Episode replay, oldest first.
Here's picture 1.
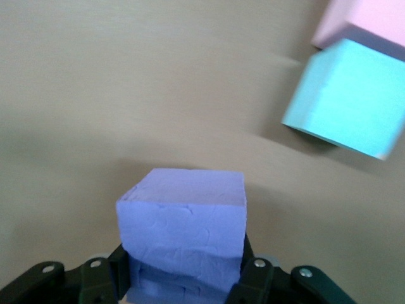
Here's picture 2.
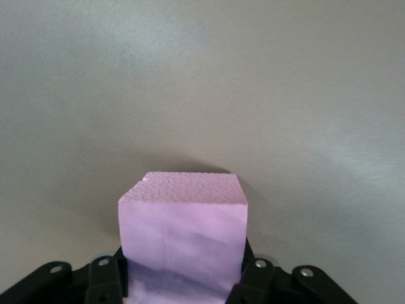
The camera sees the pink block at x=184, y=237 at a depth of 115 mm.
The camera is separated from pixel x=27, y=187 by 179 mm.
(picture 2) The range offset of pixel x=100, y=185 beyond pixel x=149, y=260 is 57 mm.
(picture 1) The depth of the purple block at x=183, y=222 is 111 mm.
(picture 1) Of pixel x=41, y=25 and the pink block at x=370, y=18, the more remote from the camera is pixel x=41, y=25.
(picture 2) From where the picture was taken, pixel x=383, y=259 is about 171 mm away.
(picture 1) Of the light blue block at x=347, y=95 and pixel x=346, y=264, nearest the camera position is the light blue block at x=347, y=95.
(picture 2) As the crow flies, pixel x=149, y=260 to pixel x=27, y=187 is 124 mm.
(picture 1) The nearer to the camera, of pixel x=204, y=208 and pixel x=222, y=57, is pixel x=204, y=208.
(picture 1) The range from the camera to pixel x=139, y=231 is 115 mm.
